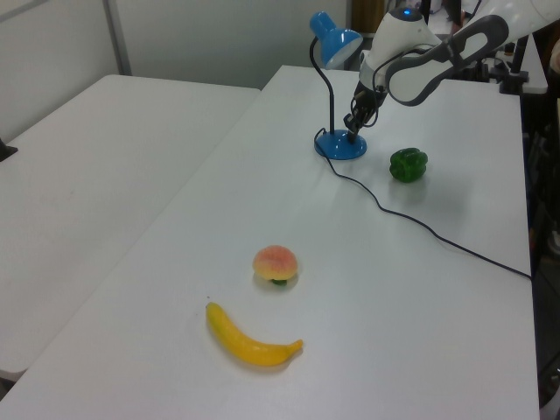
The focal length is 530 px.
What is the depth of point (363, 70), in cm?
121.3
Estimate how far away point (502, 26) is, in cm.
94.7
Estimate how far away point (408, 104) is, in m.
1.104
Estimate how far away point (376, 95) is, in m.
1.236
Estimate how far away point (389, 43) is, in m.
1.128
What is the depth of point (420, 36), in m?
1.111
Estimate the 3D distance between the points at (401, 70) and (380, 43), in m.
0.114
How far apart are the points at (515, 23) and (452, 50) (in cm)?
11.3
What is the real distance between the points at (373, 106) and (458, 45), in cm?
29.8
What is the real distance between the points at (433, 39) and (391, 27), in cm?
9.3
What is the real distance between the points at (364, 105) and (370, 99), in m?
0.023
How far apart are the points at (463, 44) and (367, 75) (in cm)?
26.2
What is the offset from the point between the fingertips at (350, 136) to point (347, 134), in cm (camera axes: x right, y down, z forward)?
-0.9, -0.4, -1.8
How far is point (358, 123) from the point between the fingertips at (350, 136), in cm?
6.6
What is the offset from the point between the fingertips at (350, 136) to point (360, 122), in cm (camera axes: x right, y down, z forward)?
1.7, -2.7, -7.0
